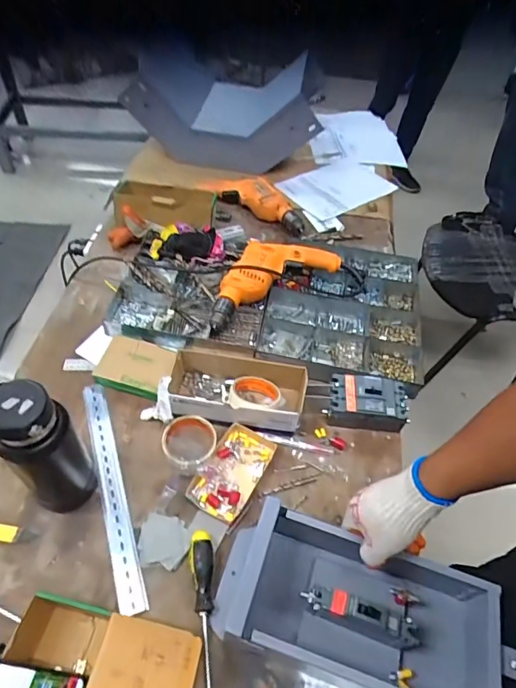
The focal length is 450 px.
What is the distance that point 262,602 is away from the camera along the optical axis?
591 mm

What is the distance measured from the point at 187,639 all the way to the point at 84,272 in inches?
30.03

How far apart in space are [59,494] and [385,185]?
127.9 centimetres

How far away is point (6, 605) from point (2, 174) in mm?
2466

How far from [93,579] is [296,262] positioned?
662mm

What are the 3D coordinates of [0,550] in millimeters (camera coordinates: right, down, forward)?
(-360, 289, 627)

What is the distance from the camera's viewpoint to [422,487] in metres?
0.497

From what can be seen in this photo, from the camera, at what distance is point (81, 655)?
1.843 feet

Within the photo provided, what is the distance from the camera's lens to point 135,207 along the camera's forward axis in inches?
39.78

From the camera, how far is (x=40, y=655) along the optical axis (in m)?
0.544

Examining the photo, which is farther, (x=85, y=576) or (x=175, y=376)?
(x=175, y=376)

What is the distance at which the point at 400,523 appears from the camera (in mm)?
518

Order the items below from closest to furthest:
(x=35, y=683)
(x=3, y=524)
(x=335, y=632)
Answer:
(x=35, y=683)
(x=335, y=632)
(x=3, y=524)

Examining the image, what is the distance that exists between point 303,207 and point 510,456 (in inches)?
36.56

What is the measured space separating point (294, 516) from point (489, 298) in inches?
42.51

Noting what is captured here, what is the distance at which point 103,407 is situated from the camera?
772mm

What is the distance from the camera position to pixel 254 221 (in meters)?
1.147

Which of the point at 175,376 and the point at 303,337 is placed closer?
the point at 175,376

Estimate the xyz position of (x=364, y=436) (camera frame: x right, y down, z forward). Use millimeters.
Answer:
(185, 161, 781)

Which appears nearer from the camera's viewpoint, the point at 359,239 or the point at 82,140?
the point at 359,239

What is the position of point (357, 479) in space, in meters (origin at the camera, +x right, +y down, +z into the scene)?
(0.163, 0.221, 0.732)

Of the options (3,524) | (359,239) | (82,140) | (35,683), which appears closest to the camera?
(35,683)

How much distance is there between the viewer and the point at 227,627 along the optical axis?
1.850 ft
